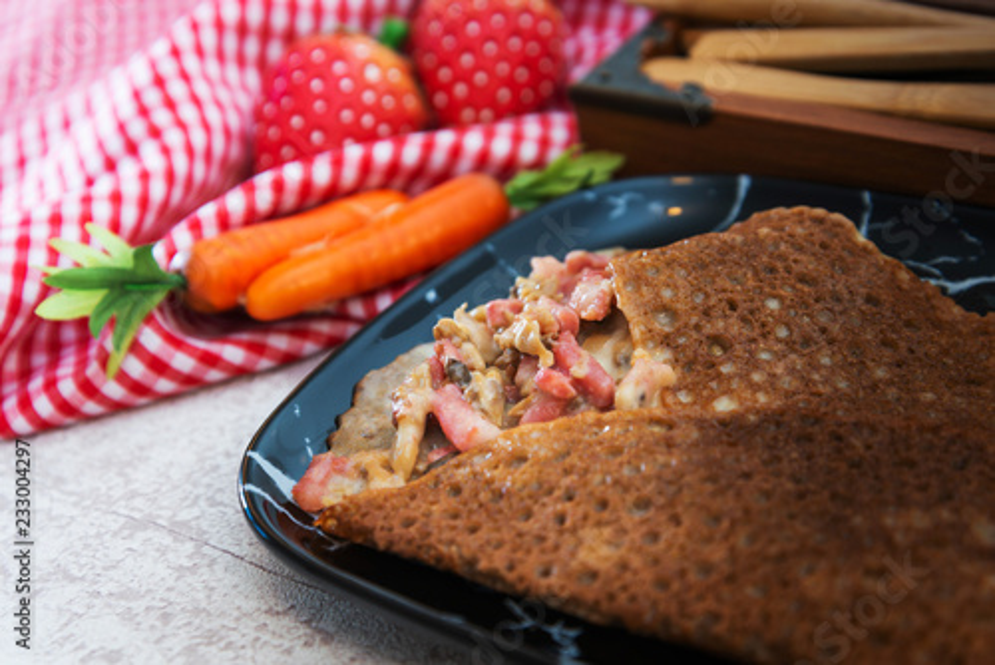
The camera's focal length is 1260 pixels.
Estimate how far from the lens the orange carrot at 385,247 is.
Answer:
I'd say 40.3 cm.
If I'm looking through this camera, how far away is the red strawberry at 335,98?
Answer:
Estimated at 43.1 cm.
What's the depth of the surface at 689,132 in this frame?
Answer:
I'd say 40.0 cm.
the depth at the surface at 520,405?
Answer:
Close to 32.0 cm.
